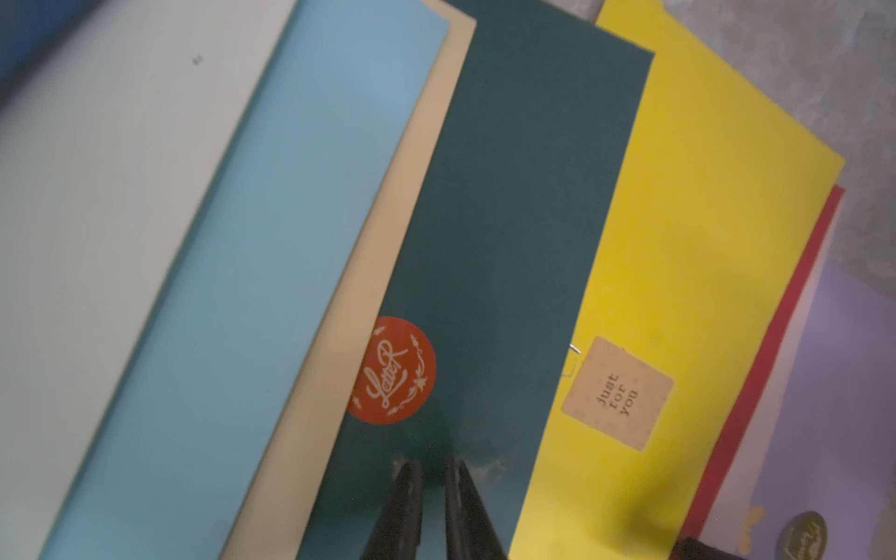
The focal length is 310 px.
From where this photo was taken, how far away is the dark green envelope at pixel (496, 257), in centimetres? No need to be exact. 10 cm.
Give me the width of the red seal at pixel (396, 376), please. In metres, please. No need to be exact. 0.02 m.
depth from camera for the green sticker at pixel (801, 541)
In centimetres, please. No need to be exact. 13 cm.
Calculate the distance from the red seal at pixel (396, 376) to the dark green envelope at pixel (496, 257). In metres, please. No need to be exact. 0.04 m.
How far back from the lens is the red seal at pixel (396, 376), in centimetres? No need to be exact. 9 cm.
